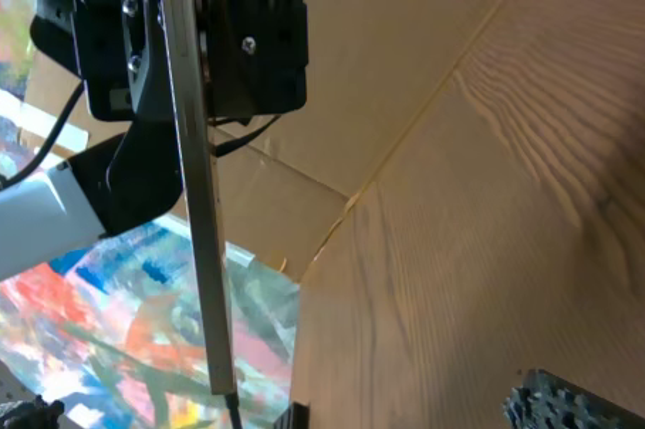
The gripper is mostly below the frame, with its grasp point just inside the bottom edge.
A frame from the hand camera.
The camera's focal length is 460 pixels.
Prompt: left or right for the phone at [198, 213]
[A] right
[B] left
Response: B

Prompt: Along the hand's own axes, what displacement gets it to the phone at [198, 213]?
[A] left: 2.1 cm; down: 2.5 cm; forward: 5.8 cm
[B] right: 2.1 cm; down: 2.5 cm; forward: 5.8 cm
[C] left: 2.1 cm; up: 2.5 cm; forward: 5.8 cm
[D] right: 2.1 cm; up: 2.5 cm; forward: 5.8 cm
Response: C

